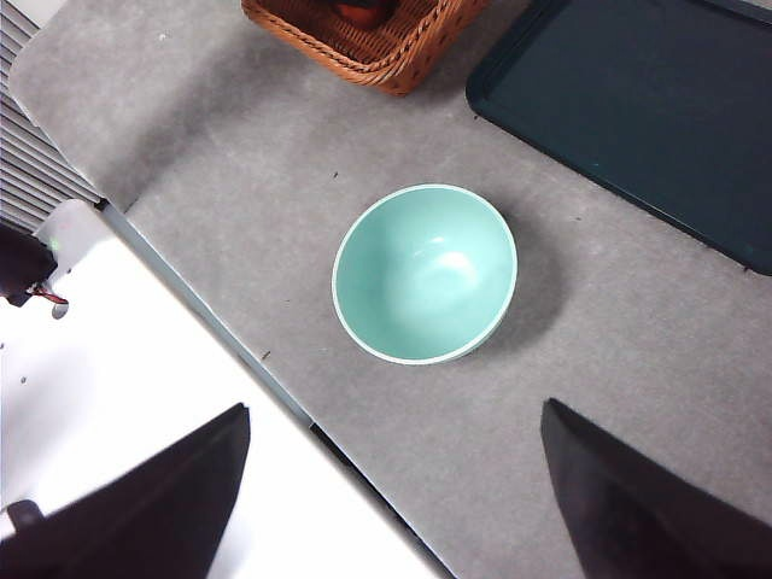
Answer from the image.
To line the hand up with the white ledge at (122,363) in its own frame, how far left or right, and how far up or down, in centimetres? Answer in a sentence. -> Shift 22.7 cm to the left and 15.1 cm down.
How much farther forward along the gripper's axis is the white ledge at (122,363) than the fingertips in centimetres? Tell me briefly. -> Approx. 29.6 cm.
